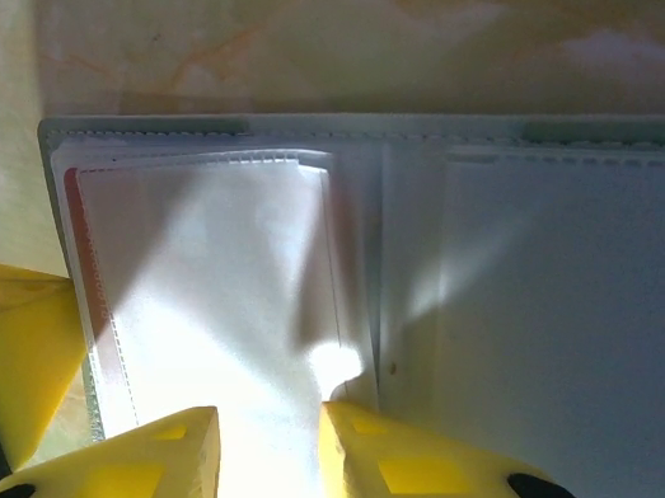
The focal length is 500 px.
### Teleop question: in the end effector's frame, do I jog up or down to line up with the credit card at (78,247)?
Up.

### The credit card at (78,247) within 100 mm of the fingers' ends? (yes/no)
Yes.

